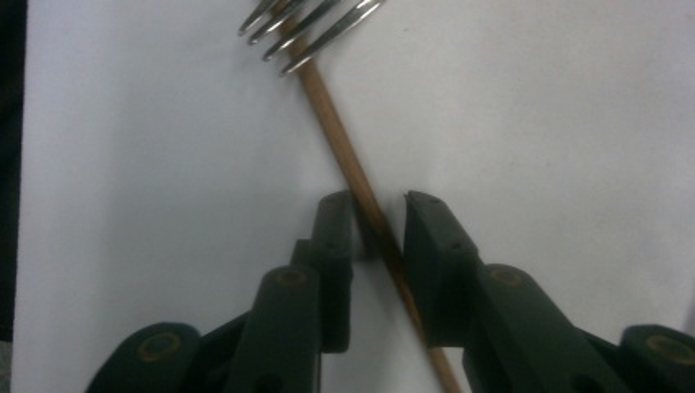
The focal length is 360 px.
Judging from the image, how far is the point at (20,210) from the point at (30,144)? Use mm. About 20 millimeters
Depth of the point at (366,310) from the viewer? Use mm. About 115 millimeters
Compute the norm of the vector from the thin chopstick at (345,161) to the point at (482,112). Use mm. About 44 millimeters
